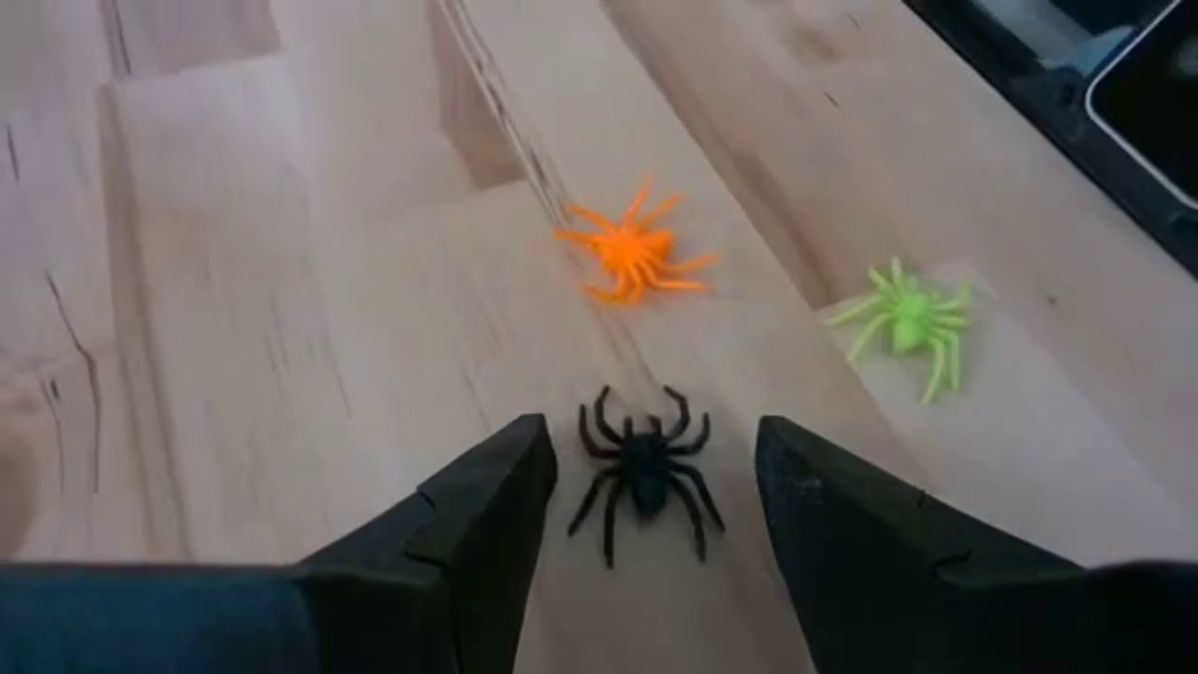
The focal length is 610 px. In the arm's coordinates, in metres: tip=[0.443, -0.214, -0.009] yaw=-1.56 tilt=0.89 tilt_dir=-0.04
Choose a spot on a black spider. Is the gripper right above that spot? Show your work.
Black spider: pixel (642, 476)
Spot straight below the gripper: (656, 452)
Gap right in the picture ≈ -0.003 m
Gap up in the picture ≈ -0.004 m
Picture right, in the arm's axes = (cos(yaw), sin(yaw)) = (cos(-1.56), sin(-1.56)) = (0.011, -1.000)
Picture up, in the arm's axes = (-sin(yaw), cos(yaw)) = (1.000, 0.011)
Move = gap right · picture right + gap up · picture up = -0.003 · (0.011, -1.000) + (-0.004) · (1.000, 0.011) = (-0.004, 0.003) m
New position = tip + move = (0.443, -0.214) + (-0.004, 0.003) = (0.439, -0.211) m
Distance to move = √((-0.004)² + 0.003²) = 0.005 m
Lined up (within 0.02 m)? 0.005 < 0.02, so yes
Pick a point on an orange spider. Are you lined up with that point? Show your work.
Orange spider: pixel (633, 251)
Spot straight below the gripper: (656, 452)
Gap right in the picture ≈ -0.004 m
Gap up in the picture ≈ 0.044 m
Picture right, in the arm's axes = (cos(yaw), sin(yaw)) = (cos(-1.56), sin(-1.56)) = (0.011, -1.000)
Picture up, in the arm's axes = (-sin(yaw), cos(yaw)) = (1.000, 0.011)
Move = gap right · picture right + gap up · picture up = -0.004 · (0.011, -1.000) + 0.044 · (1.000, 0.011) = (0.044, 0.004) m
New position = tip + move = (0.443, -0.214) + (0.044, 0.004) = (0.487, -0.210) m
Distance to move = √(0.044² + 0.004²) = 0.044 m
Lined up (within 0.02 m)? 0.044 ≥ 0.02, so no
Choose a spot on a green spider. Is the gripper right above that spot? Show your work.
Green spider: pixel (906, 321)
Spot straight below the gripper: (656, 452)
Gap right in the picture ≈ 0.056 m
Gap up in the picture ≈ 0.031 m
Picture right, in the arm's axes = (cos(yaw), sin(yaw)) = (cos(-1.56), sin(-1.56)) = (0.011, -1.000)
Picture up, in the arm's axes = (-sin(yaw), cos(yaw)) = (1.000, 0.011)
Move = gap right · picture right + gap up · picture up = 0.056 · (0.011, -1.000) + 0.031 · (1.000, 0.011) = (0.032, -0.056) m
New position = tip + move = (0.443, -0.214) + (0.032, -0.056) = (0.475, -0.270) m
Distance to move = √(0.032² + (-0.056)²) = 0.064 m
Lined up (within 0.02 m)? 0.064 ≥ 0.02, so no
